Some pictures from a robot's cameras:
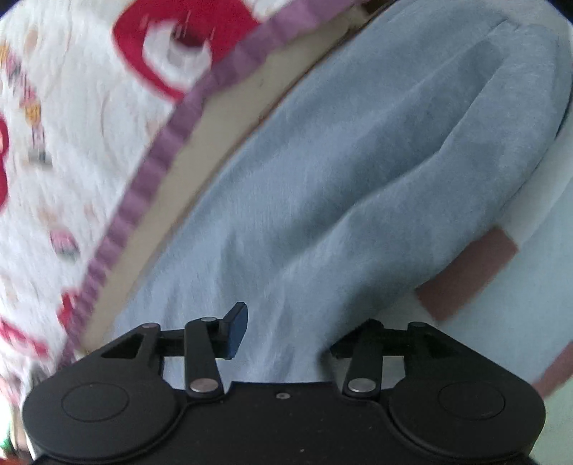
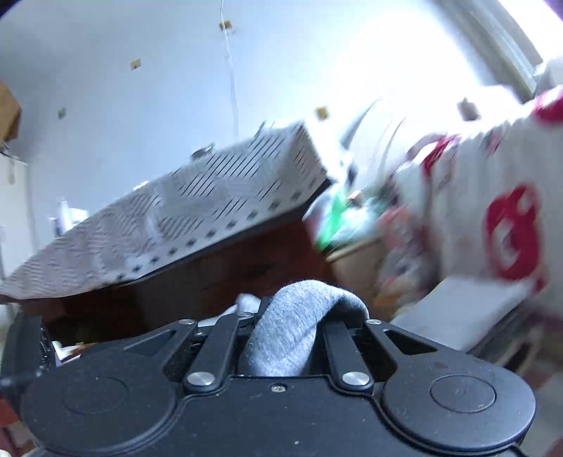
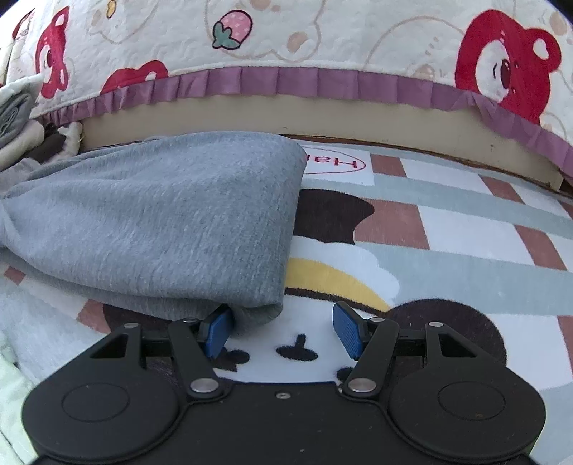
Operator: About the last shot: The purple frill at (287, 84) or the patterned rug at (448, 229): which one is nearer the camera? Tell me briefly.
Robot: The patterned rug is nearer.
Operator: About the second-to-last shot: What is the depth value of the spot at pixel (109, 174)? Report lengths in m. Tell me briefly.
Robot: 1.609 m from the camera.
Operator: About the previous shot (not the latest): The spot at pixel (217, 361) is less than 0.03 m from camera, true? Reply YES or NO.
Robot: NO
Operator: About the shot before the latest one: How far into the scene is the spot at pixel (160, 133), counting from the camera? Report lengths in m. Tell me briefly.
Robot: 1.591 m, roughly.
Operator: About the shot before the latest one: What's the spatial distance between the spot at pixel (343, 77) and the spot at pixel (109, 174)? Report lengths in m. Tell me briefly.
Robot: Best guess: 1.819 m.
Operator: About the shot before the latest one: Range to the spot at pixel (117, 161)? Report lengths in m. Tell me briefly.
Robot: Roughly 1.606 m from the viewpoint.
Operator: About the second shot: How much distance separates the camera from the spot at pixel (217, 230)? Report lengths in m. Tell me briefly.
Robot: 0.587 m from the camera.
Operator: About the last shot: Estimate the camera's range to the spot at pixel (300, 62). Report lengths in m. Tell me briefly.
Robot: Looks like 0.317 m.
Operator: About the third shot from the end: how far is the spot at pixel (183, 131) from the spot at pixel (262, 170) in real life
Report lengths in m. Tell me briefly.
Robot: That's roughly 0.142 m.
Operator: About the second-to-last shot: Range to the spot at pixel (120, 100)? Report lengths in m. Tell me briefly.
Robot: The camera is 1.592 m from the spot at pixel (120, 100).
